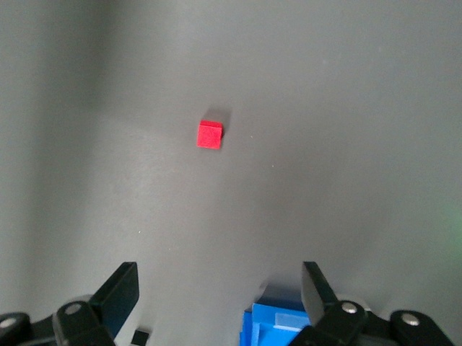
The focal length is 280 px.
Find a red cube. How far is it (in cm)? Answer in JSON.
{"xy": [211, 130], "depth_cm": 44.9}
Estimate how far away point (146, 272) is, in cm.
59.0
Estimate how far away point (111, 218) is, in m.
0.534
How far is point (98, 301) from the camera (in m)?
0.115
